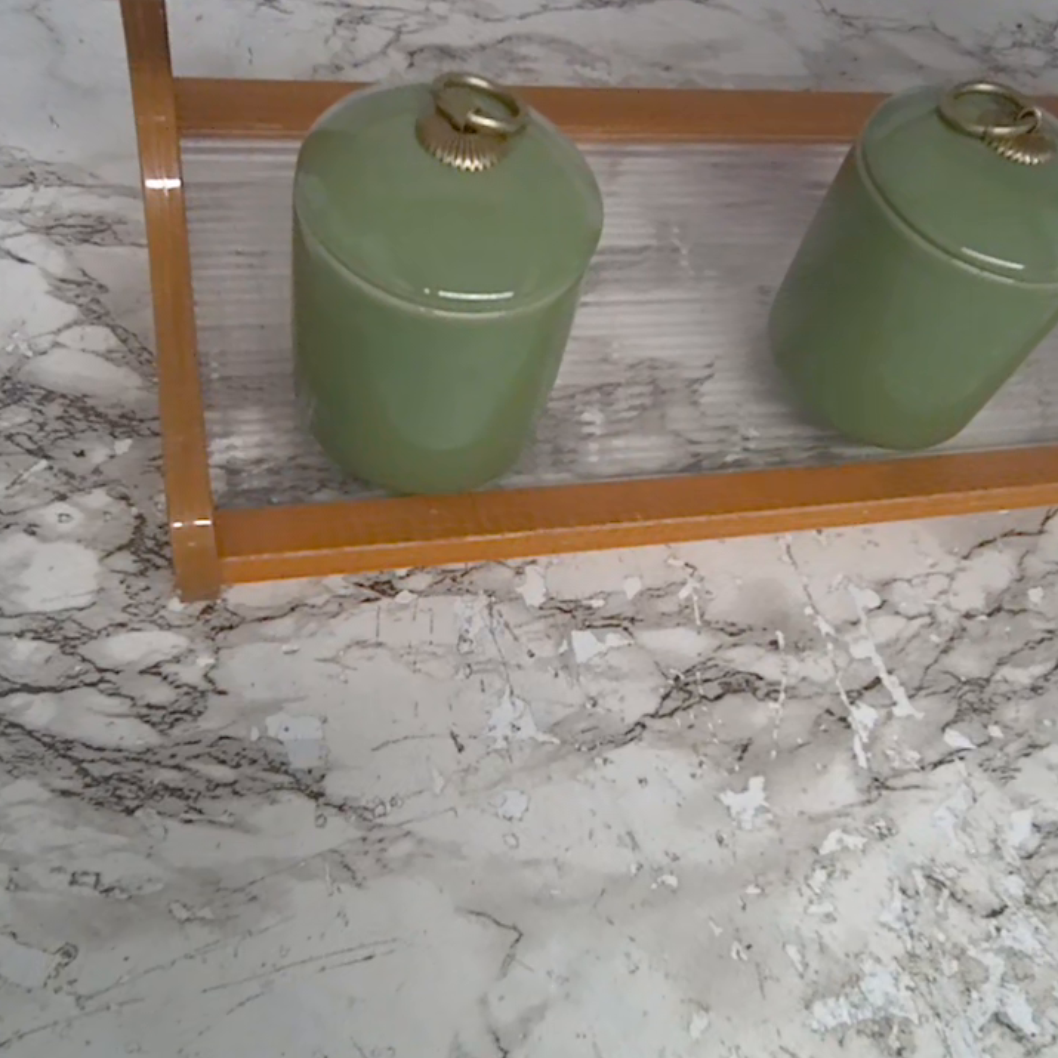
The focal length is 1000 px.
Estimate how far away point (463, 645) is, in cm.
28.4
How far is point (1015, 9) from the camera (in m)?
0.504
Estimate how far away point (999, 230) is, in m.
0.260
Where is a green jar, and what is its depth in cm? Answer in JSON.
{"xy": [965, 227], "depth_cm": 26.0}
